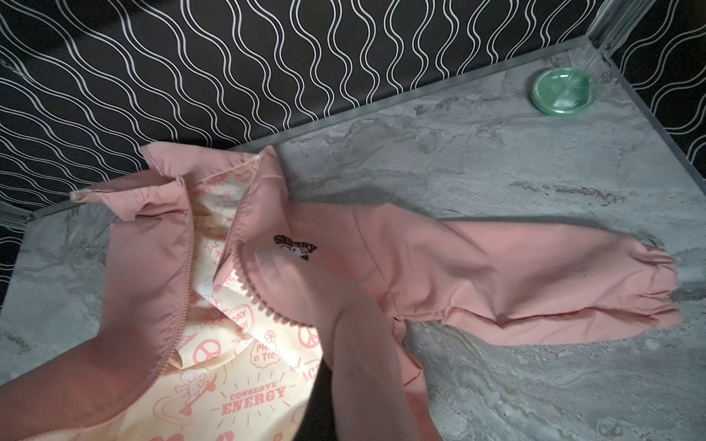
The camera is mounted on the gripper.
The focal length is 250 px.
Question: From where this photo was taken, how far away is the surface at column 166, row 59, in centimeters?
Answer: 34.2

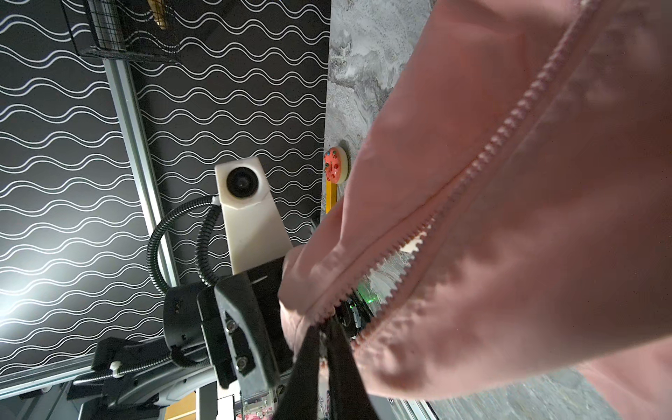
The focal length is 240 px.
Question: From where this photo was taken, how far away is the surface at column 263, row 21, in centimeters?
Answer: 48.3

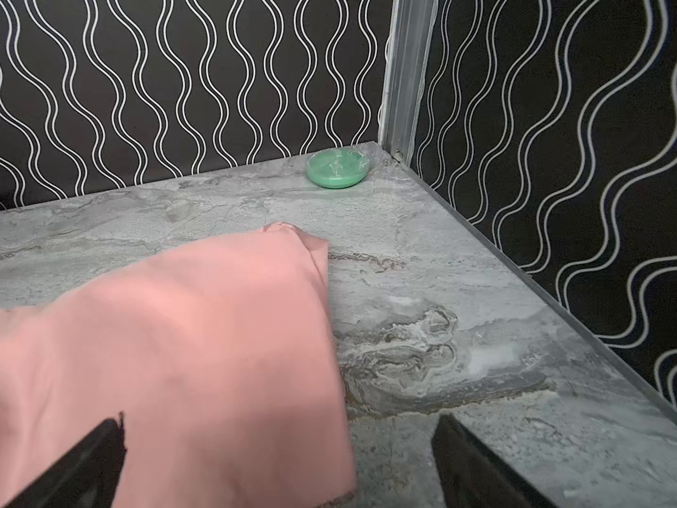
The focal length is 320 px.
Question: From where this photo was taken, how far away is the surface at column 646, row 404, in centimeters?
Answer: 21.0

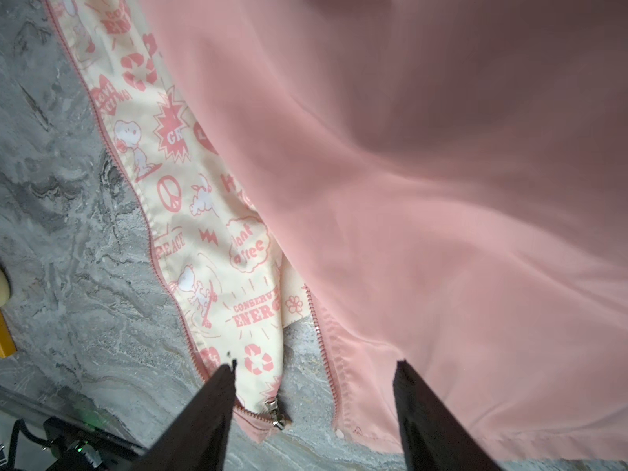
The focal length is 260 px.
Question: From where this photo was taken, how far away is the surface at column 544, row 269, in centimeters?
Answer: 16.3

